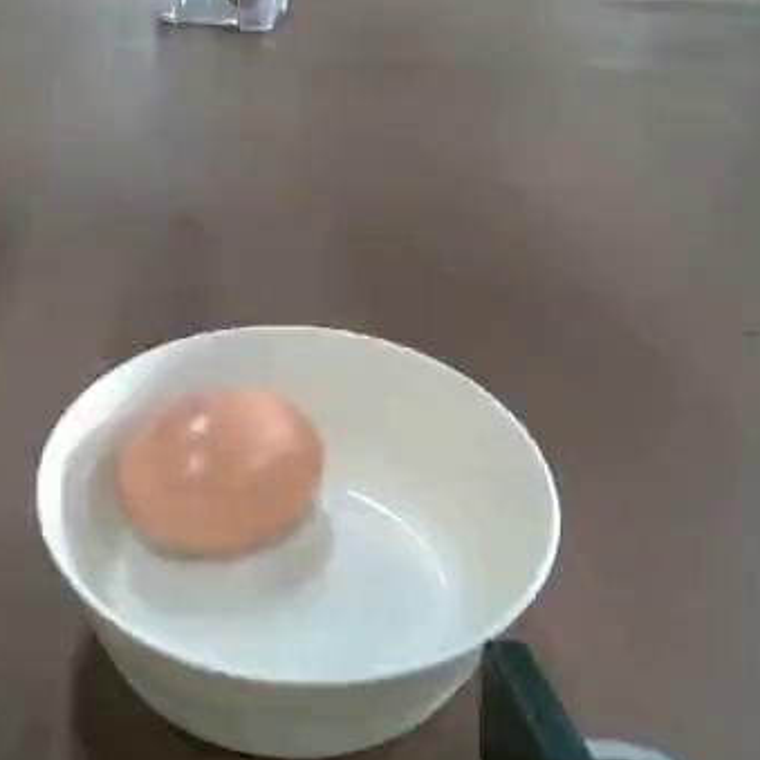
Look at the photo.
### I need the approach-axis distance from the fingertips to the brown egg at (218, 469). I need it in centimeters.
6.6 cm

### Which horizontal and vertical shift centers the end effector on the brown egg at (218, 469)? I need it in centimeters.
Left 0.8 cm; up 1.7 cm

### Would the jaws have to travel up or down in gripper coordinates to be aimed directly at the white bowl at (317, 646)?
Down

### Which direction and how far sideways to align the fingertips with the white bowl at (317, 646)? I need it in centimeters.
Right 1.7 cm

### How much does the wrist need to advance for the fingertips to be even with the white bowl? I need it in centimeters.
5.3 cm

